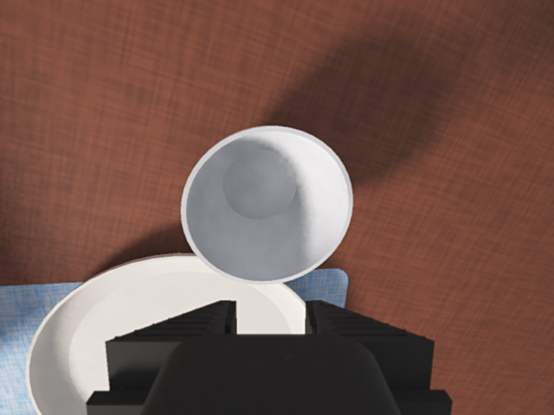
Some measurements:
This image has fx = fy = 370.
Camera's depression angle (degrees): 64
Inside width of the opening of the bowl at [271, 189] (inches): 3.4
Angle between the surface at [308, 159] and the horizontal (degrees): 59
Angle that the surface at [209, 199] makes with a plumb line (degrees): 32
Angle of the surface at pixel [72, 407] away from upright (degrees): 68
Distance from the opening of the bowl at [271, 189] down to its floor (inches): 1.6
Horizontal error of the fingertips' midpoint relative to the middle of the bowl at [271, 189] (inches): 1.1
